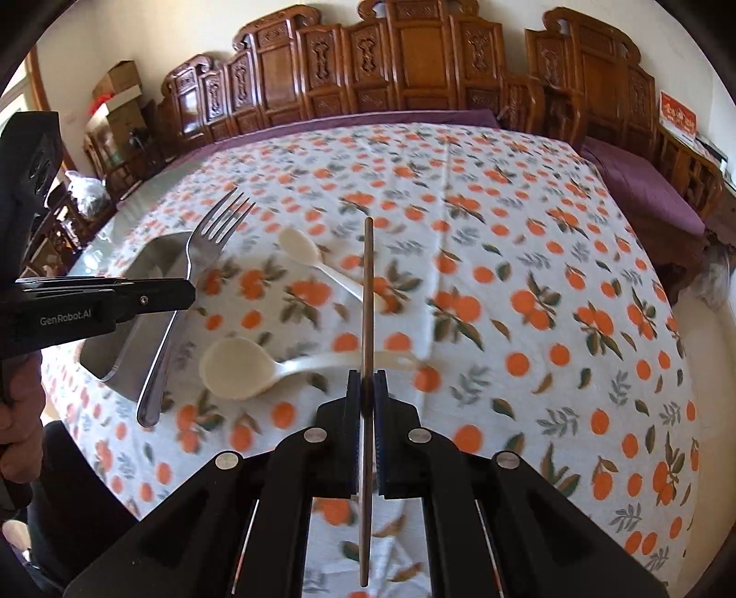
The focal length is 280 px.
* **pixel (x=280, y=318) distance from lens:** 256 millimeters
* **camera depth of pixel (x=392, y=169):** 404 millimeters
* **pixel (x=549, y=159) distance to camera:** 396 millimeters
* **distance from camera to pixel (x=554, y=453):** 147 millimeters
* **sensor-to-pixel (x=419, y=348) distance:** 217 millimeters
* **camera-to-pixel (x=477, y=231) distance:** 288 millimeters
